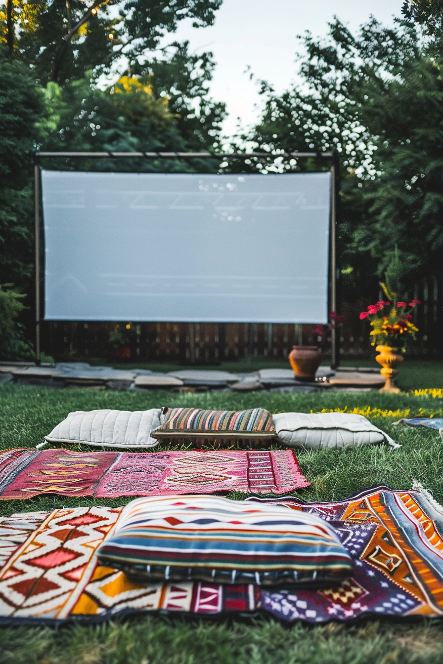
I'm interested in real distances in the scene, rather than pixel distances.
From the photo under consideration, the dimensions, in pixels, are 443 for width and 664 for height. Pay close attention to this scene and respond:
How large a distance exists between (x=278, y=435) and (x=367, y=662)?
6.29 feet

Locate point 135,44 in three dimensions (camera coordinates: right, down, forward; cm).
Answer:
(-163, -545, 991)

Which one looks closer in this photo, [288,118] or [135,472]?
[135,472]

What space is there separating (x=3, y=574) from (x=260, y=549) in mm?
704

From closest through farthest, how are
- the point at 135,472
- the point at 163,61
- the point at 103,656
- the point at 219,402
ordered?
the point at 103,656
the point at 135,472
the point at 219,402
the point at 163,61

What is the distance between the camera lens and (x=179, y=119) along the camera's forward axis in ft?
34.1

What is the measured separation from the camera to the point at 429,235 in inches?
270

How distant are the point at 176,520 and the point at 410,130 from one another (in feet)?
22.7

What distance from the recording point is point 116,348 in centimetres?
802

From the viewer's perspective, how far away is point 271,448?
10.2 feet

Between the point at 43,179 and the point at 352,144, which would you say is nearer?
the point at 43,179

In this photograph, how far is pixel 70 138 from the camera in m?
8.73

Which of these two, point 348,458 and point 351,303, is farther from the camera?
point 351,303

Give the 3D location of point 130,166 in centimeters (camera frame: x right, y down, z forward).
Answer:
(-152, -278, 880)

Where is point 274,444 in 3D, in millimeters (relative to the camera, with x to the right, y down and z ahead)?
(318, 672, 3135)

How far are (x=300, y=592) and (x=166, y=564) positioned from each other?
36 centimetres

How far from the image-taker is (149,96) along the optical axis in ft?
31.3

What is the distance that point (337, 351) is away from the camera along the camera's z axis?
235 inches

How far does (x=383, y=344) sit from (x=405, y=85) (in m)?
3.70

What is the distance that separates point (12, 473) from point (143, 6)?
913cm

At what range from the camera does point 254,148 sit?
32.2 feet

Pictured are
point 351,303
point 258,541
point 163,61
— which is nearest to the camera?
point 258,541

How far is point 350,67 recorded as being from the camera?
30.7ft
